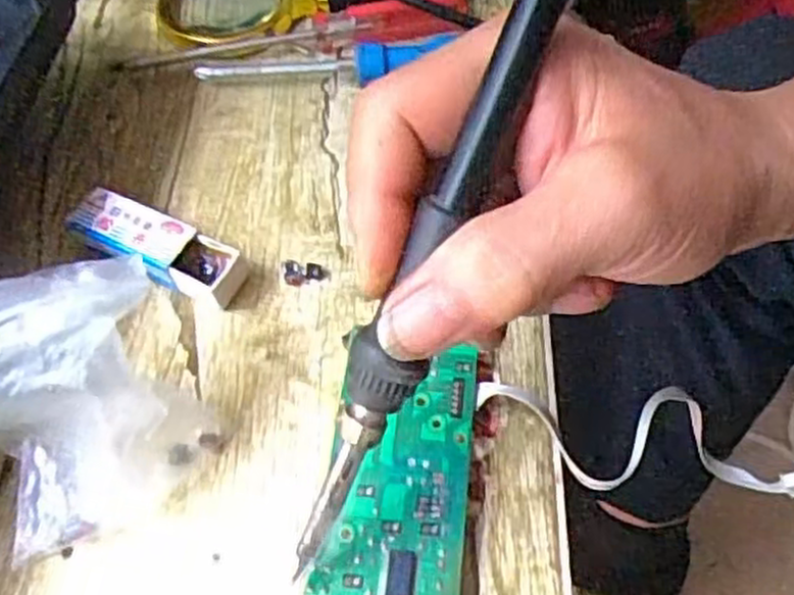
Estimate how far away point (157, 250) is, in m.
0.30
